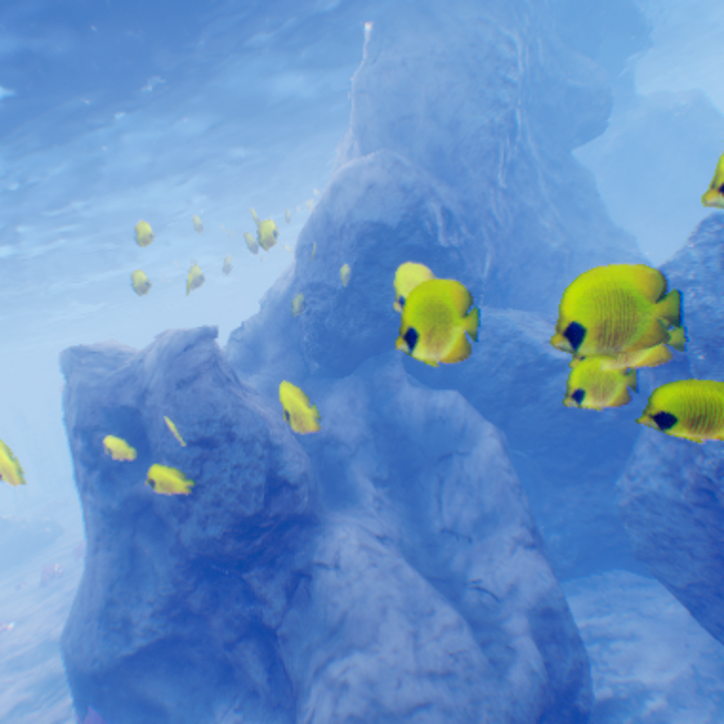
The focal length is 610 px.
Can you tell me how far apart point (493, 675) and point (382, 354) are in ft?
19.1

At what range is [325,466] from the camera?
1153cm

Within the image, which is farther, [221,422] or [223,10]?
[223,10]

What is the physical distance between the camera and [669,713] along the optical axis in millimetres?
9566

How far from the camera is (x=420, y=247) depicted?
11.7 metres

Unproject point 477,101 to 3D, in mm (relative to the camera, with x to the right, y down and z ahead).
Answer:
(2641, -6222, 14545)

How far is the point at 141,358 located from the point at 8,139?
8466 millimetres

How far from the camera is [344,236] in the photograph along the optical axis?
37.5 feet

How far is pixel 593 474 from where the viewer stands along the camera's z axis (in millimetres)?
12846

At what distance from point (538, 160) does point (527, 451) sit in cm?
930

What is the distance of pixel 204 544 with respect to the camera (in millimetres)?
9025

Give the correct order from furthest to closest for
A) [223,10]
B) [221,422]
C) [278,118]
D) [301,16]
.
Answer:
[278,118], [301,16], [223,10], [221,422]

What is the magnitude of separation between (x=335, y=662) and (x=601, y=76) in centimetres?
1892

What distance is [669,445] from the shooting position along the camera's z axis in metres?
10.4

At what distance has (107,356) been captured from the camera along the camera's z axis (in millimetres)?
10900

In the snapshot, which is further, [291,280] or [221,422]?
[291,280]

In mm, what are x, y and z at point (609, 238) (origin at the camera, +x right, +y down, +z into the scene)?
(7159, -3784, 19182)

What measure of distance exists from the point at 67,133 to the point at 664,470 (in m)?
15.2

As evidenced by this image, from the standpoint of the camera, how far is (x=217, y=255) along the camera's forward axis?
43392 millimetres

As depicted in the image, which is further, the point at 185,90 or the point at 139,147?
the point at 139,147

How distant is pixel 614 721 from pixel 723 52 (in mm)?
45179

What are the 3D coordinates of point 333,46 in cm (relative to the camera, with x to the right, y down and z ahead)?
(-86, -882, 1638)

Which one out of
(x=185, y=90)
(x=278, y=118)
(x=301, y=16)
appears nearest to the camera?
(x=301, y=16)
